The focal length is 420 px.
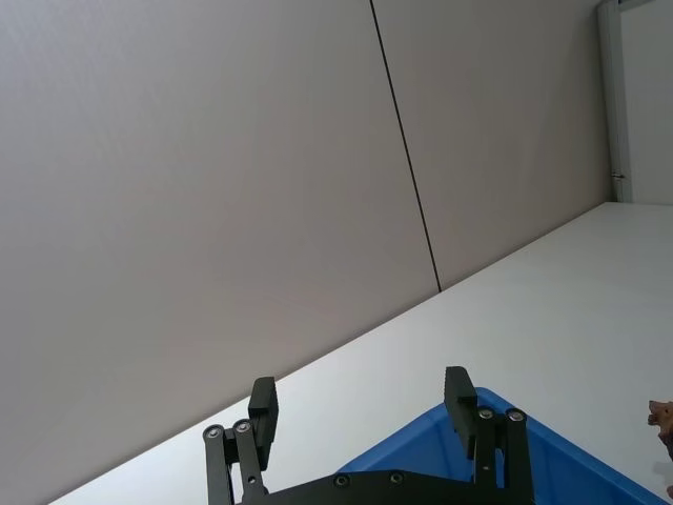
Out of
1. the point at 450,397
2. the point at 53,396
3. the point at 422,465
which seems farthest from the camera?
the point at 53,396

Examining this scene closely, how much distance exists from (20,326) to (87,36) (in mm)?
306

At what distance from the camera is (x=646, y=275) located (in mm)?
549

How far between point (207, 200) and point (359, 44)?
11.33 inches

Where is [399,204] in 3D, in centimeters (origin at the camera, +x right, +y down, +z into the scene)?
(9.0, -6.2, 61.6)

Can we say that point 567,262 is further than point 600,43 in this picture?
No

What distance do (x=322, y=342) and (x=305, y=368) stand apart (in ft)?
0.144

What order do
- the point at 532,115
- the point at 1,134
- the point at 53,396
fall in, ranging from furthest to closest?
the point at 532,115, the point at 53,396, the point at 1,134

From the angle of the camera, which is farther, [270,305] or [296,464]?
[270,305]

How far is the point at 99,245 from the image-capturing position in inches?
17.60

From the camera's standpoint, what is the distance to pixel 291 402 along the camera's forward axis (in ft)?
1.675

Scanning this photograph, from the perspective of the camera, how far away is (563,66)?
71.3cm

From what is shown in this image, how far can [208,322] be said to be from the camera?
51.5 cm

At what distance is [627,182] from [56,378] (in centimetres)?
94.0

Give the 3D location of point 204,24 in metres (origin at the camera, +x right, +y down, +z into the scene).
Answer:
(-0.151, -0.251, 0.465)

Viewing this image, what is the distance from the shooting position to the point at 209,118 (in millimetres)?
482

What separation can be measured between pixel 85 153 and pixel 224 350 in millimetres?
279

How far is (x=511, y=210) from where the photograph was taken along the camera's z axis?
72.0cm

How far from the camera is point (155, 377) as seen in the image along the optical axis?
1.622 ft

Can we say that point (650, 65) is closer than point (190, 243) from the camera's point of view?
No

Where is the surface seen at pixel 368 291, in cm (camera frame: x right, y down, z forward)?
(4.5, 6.8, 61.6)

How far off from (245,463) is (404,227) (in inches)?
20.16

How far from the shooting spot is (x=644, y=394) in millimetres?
375
